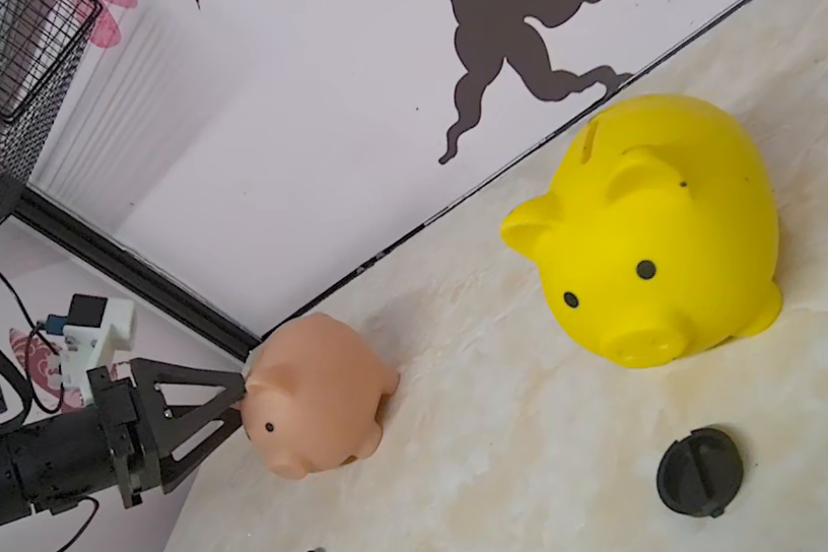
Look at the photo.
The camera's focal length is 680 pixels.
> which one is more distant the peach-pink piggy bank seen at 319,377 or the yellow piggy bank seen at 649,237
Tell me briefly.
That's the peach-pink piggy bank.
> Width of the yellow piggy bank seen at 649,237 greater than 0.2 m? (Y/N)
N.
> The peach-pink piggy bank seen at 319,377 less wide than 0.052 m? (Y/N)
N.
